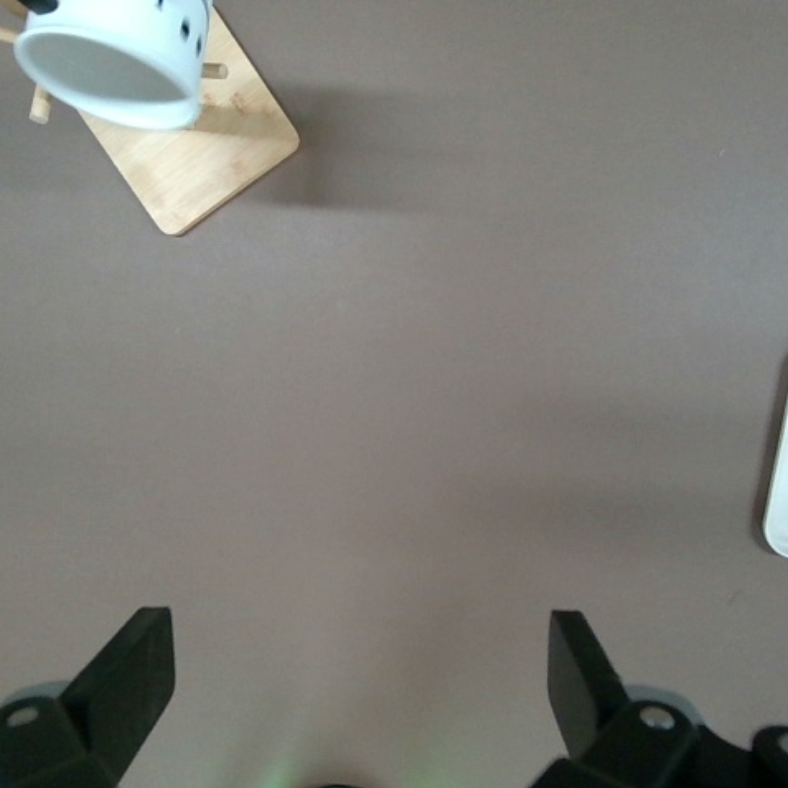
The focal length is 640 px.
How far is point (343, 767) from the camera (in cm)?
69.6
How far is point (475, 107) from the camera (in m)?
0.596
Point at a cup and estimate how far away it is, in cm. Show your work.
Location: (117, 56)
Opposite edges: (20, 65), (203, 65)
Span in the image = 203 - 20 = 183 px
Physical span: about 9.6 cm
Depth = focal length * physical span / span in the image = 640 * 9.6 / 183 = 33.6 cm
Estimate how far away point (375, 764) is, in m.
0.694
